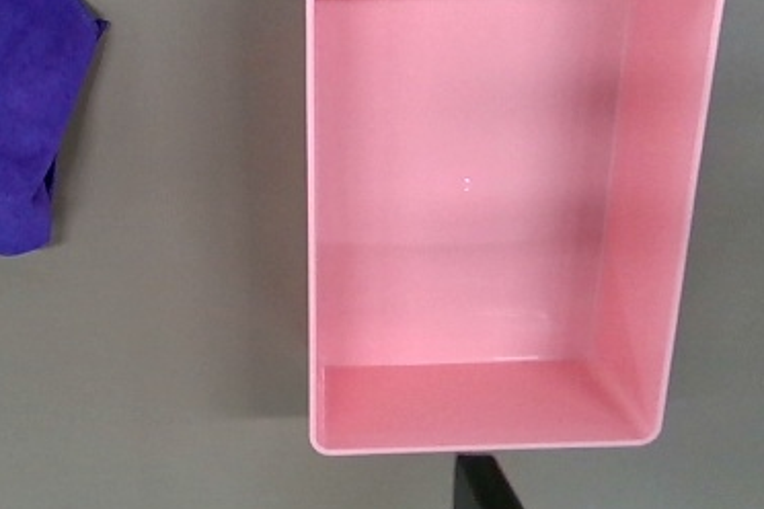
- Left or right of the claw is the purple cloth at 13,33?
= left
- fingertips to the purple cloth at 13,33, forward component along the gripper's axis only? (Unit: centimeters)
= 38.9
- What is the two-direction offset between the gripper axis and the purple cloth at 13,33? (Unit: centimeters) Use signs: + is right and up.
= [-16.6, 11.4]
